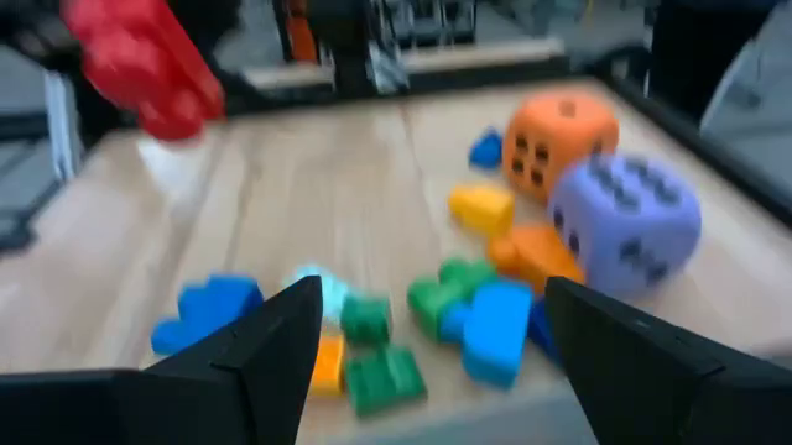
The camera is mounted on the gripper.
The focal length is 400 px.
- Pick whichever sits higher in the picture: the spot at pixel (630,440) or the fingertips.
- the fingertips
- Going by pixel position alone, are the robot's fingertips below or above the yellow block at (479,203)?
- below
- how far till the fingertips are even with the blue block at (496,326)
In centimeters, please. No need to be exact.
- 12 centimeters
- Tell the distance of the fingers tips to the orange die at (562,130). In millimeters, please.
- 290 millimeters
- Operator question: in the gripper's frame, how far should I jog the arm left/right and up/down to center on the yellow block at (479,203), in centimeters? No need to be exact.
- 6 centimeters right and 5 centimeters down
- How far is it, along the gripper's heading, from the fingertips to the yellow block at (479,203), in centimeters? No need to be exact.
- 24 centimeters
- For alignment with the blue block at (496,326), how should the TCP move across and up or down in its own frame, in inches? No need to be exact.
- 2 inches right and 4 inches down
